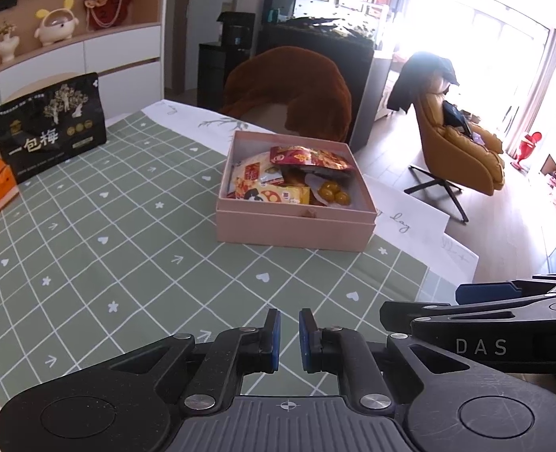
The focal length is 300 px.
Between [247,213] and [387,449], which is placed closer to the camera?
[387,449]

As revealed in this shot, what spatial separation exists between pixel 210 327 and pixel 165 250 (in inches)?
4.99

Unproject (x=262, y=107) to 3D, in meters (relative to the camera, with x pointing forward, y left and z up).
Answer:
(1.119, 0.062, 0.468)

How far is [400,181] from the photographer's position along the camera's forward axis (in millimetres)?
2190

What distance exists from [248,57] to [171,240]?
7.500ft

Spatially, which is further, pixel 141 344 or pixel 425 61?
pixel 425 61

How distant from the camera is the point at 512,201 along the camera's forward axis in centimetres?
235.0

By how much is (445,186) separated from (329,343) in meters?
2.38

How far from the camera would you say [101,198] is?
1.407 ft

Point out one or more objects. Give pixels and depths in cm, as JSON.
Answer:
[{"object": "red packet", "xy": [310, 158], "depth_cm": 45.3}, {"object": "open pink box", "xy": [294, 229], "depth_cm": 38.0}, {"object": "black snack bag", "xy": [53, 130], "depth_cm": 45.5}]

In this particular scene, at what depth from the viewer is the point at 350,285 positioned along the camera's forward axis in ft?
1.19

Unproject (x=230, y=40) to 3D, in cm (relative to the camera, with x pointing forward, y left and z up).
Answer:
(213.4, 40.0, 156.1)

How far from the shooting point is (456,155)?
1596 mm

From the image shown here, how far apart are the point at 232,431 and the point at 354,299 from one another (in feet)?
1.04

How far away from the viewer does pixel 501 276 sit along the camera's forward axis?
1.54 m

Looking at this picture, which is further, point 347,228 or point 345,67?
point 345,67

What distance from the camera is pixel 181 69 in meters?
2.86

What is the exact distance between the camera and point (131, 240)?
0.37 m
